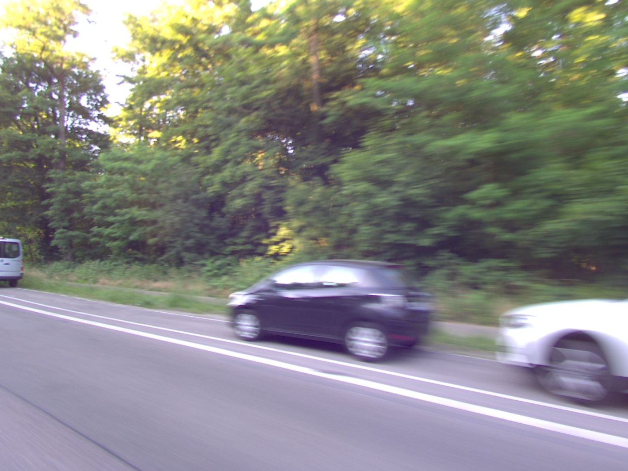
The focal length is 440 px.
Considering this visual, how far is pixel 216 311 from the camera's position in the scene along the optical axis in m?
13.2

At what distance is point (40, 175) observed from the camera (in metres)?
30.3

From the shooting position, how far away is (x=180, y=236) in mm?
20010

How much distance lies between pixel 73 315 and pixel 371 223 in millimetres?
9415

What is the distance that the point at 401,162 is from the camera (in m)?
12.6

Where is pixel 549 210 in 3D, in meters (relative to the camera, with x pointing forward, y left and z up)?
(11.56, -6.02, 0.61)

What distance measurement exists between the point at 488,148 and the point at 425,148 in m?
1.76

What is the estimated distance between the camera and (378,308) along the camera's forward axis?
21.1 ft

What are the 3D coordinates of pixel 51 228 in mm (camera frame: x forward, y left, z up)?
(32644, 19939, 479)

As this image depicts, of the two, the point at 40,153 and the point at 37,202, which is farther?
the point at 37,202

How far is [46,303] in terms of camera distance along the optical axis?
14.8 meters

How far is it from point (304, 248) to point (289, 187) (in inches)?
94.5

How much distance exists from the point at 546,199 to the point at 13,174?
31.6 m

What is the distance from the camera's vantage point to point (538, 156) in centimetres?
1176

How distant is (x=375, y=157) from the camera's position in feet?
44.3

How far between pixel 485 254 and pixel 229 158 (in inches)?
429

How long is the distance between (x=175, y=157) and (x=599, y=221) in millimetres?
19308

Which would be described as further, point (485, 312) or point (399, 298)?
point (485, 312)

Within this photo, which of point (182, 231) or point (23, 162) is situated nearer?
point (182, 231)

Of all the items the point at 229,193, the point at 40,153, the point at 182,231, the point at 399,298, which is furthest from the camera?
the point at 40,153

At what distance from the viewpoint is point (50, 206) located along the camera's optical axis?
3169 cm

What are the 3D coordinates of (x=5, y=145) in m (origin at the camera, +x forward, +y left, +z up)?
(30.62, 21.92, 6.23)

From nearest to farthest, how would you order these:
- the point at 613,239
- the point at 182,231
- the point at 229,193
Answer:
the point at 613,239
the point at 182,231
the point at 229,193
